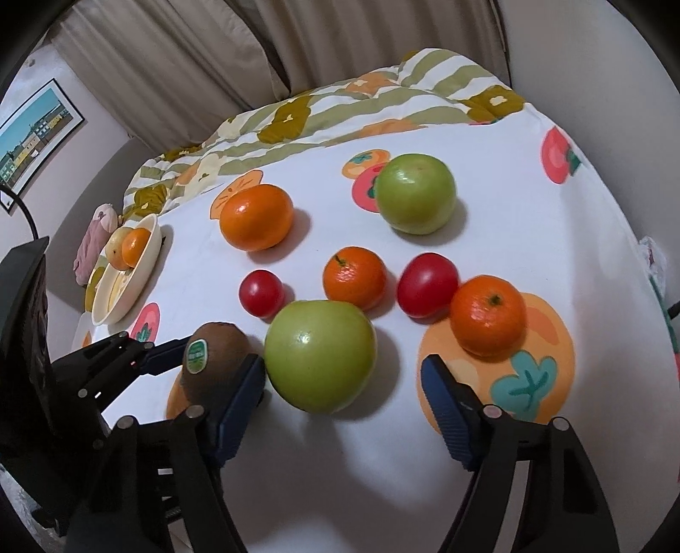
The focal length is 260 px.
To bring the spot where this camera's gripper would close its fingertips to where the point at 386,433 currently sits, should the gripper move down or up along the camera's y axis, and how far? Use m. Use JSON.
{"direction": "down", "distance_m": 0.034}

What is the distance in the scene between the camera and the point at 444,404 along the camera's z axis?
0.079m

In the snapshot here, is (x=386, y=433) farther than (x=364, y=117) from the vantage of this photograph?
No

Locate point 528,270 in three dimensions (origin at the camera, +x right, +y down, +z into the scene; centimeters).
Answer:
(11.0, -1.2, 12.4)

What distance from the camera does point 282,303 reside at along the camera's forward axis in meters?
0.170

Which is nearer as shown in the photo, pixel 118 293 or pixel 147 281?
pixel 147 281

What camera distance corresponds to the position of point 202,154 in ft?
3.555

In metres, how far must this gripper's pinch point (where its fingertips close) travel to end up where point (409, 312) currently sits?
0.043

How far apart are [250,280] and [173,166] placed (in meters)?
1.357

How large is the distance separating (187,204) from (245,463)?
0.385m

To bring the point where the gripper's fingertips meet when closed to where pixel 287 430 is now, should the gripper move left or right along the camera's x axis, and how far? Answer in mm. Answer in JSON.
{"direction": "left", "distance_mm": 31}

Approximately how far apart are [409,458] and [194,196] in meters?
0.981

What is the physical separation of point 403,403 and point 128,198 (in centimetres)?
151.8

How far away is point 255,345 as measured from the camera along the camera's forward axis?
169 mm

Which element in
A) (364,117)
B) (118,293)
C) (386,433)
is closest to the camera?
(386,433)

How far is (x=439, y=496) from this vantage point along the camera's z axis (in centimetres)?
8.9

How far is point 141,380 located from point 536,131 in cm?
45.0

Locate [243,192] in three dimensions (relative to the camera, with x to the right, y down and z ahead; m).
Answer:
(-0.076, -0.077, 0.184)

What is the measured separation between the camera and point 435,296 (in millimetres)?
121

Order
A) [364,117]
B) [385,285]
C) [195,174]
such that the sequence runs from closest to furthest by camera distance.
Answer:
[385,285] < [364,117] < [195,174]

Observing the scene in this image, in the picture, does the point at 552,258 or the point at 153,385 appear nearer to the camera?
the point at 552,258

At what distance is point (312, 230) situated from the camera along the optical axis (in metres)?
0.203

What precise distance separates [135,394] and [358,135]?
0.683 metres

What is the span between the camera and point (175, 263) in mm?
271

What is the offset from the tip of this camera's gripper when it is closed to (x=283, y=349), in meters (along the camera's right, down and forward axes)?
(-0.024, -0.013, -0.026)

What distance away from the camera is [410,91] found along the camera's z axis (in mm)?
537

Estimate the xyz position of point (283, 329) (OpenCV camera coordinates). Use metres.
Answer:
(-0.024, 0.016, 0.107)
